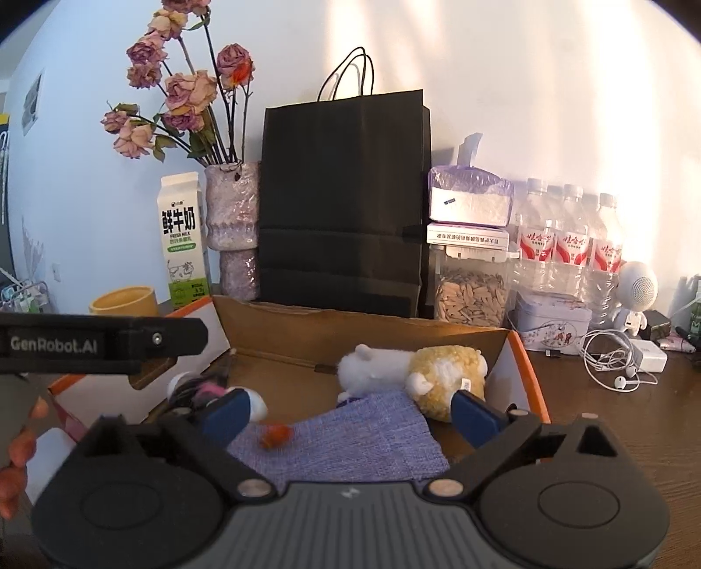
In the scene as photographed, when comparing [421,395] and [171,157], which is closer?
[421,395]

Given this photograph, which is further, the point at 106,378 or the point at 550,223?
the point at 550,223

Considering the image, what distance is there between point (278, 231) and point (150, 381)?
0.984 feet

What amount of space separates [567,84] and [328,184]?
437 millimetres

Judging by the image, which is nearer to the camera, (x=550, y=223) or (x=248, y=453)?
(x=248, y=453)

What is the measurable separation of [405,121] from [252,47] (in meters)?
0.416

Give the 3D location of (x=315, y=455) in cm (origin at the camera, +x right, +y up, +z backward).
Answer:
(-2.2, -8.4, -18.4)

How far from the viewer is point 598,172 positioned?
0.376 meters

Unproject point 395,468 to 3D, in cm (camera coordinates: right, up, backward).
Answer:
(2.3, -8.3, -16.2)

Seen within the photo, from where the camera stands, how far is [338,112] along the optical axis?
393mm

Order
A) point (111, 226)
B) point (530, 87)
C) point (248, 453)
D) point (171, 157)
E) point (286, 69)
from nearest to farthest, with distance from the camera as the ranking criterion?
point (248, 453)
point (530, 87)
point (286, 69)
point (171, 157)
point (111, 226)

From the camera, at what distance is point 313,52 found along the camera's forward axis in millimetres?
446

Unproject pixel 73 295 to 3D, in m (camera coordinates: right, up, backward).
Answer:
(-1.191, 0.089, -1.012)

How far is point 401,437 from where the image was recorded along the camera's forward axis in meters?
0.183

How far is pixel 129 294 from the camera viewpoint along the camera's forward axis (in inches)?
14.92

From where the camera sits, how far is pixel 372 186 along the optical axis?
0.409 metres

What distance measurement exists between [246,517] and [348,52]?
0.628 meters

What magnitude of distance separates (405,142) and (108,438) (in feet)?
1.368

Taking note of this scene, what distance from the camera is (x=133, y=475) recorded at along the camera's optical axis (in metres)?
0.050

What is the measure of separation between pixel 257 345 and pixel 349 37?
540 mm

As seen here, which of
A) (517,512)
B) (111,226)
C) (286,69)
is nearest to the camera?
(517,512)

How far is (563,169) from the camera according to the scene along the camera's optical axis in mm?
399

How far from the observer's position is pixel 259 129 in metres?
0.529
